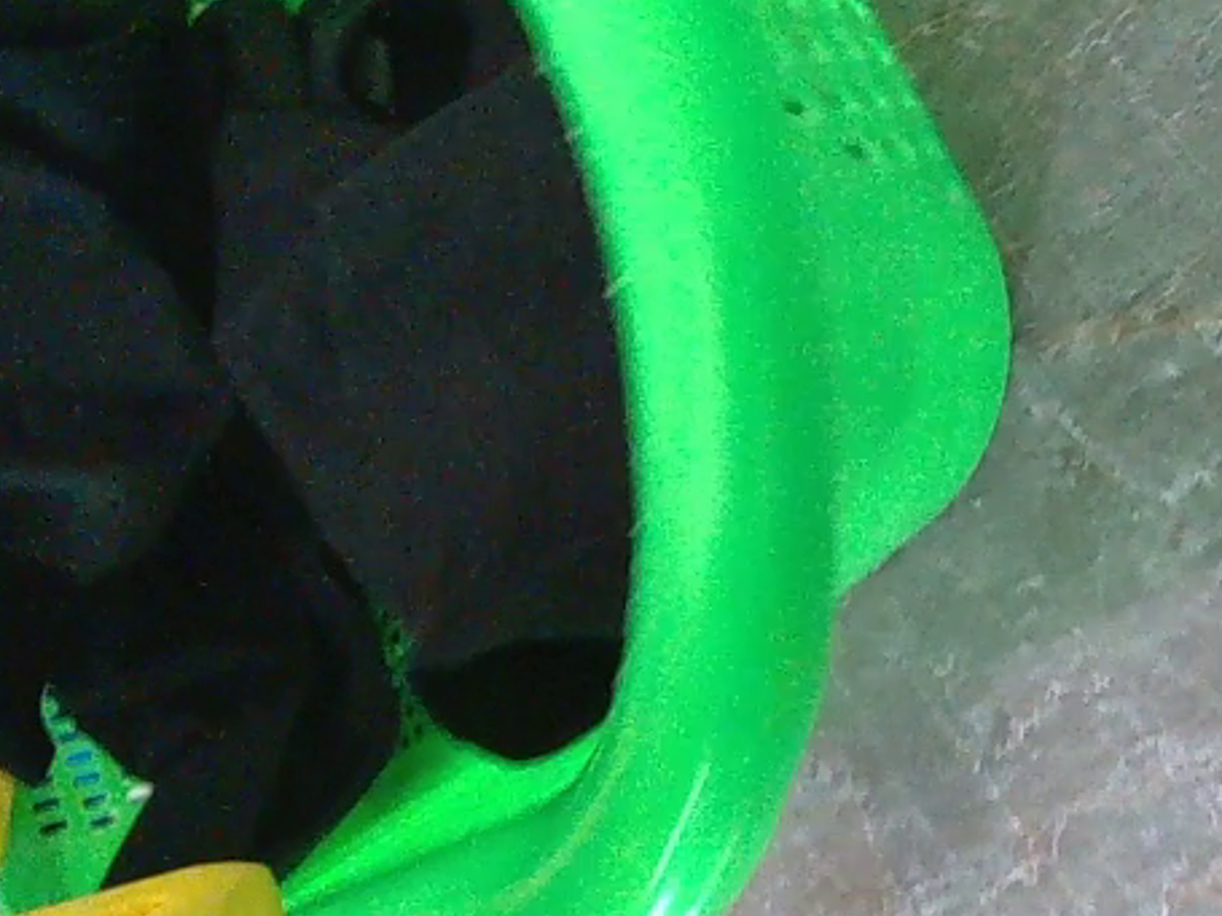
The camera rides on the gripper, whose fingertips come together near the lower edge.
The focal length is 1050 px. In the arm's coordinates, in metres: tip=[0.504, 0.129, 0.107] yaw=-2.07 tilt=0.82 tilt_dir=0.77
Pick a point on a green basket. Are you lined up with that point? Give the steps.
Green basket: pixel (812, 417)
Going straight down, the gripper lands at: (759, 910)
Error right in the picture ≈ 0.014 m
Error up in the picture ≈ 0.046 m
Picture right, in the arm's axes = (cos(yaw), sin(yaw)) = (cos(-2.07), sin(-2.07)) = (-0.479, -0.878)
Picture up, in the arm's axes = (-sin(yaw), cos(yaw)) = (0.878, -0.479)
Move = error right * picture right + error up * picture up = 0.014 * (-0.479, -0.878) + 0.046 * (0.878, -0.479) = (0.034, -0.034) m
Target = tip + move = (0.504, 0.129) + (0.034, -0.034) = (0.538, 0.095) m
Distance to move = sqrt(0.034^2 + (-0.034)^2) = 0.048 m
Lined up (within 0.02 m)? 0.048 >= 0.02, so no
